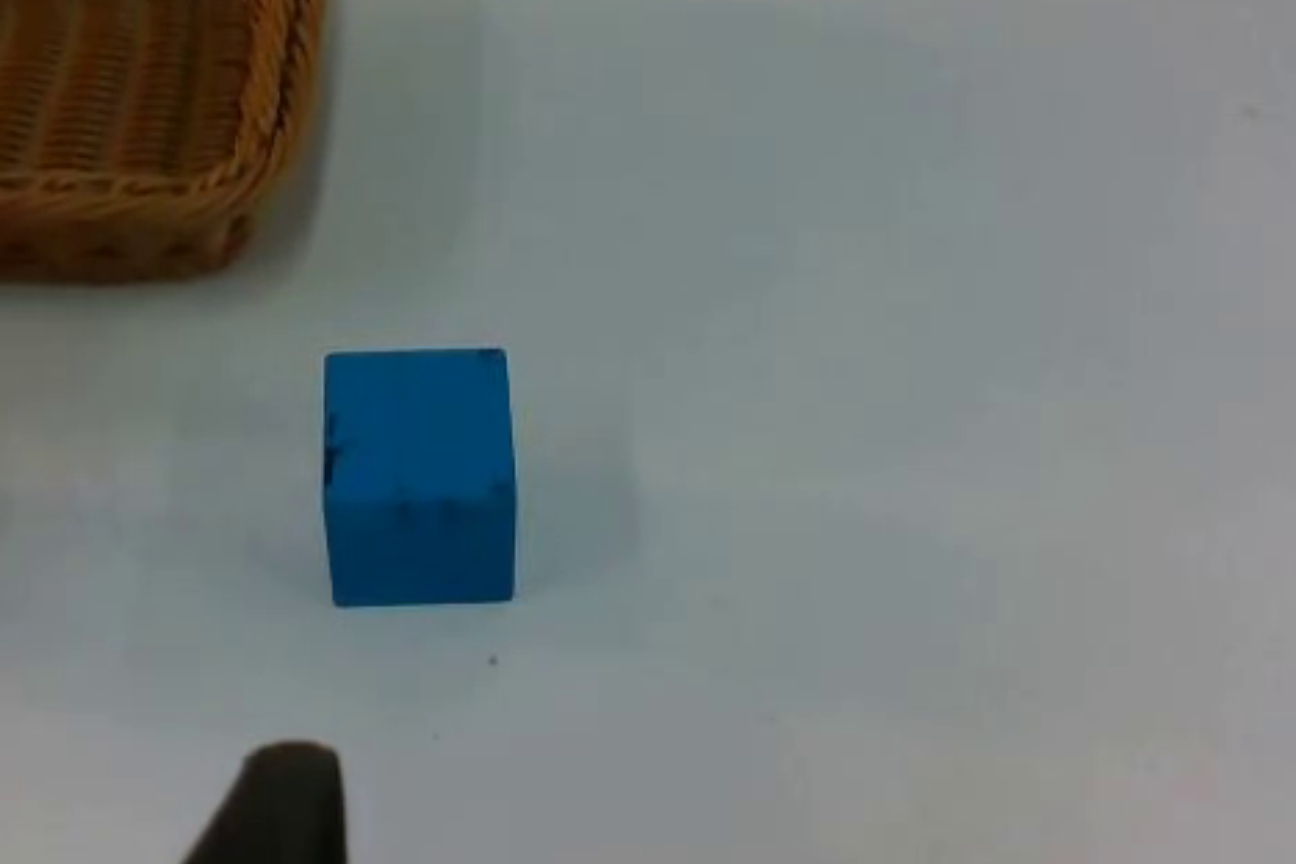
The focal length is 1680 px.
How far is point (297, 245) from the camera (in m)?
0.55
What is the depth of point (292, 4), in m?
0.53
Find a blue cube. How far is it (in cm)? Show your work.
Location: (416, 425)
Endpoints: (419, 353), (419, 602)
Size in pixels = 602 - 353 = 249 px
Real size ≈ 6.7 cm
Distance = focal length × real size / size in pixels = 1680 × 6.7 / 249 = 45.2 cm
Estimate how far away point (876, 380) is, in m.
0.51
